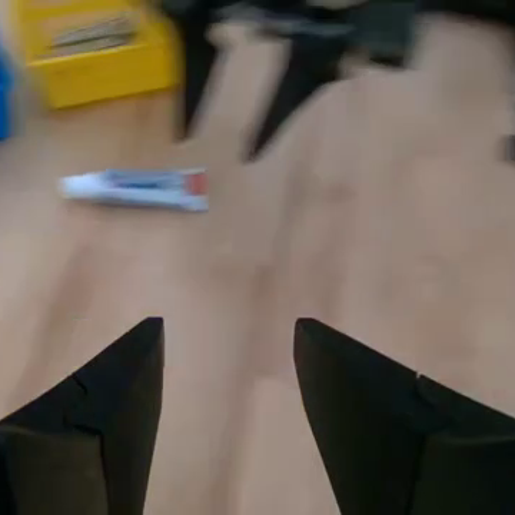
If someone slid the yellow bin @ (79, 77) over to the white toothpaste tube @ (152, 188), would it travel up or down in the frame?
Options: down | up
down
Please indicate whether the yellow bin @ (79, 77) is to the right or left of the gripper jaws in the image.
Options: left | right
left
Looking at the image, is the white toothpaste tube @ (152, 188) to the left or to the right of the gripper's fingertips?
Options: left | right
left
